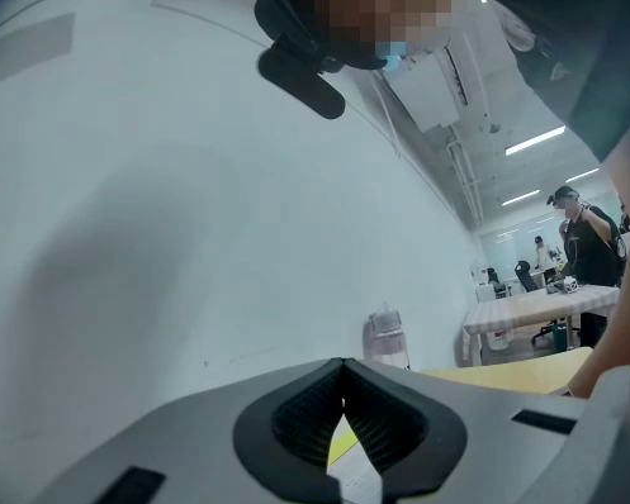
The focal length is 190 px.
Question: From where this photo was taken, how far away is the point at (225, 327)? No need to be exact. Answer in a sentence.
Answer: In this image, the depth of the point at (225, 327) is roughly 29 centimetres.

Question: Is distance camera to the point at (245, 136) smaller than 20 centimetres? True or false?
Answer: false

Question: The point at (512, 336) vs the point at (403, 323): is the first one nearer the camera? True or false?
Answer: false

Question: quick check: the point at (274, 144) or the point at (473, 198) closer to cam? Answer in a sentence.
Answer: Out of the point at (274, 144) and the point at (473, 198), closest to the camera is the point at (274, 144).

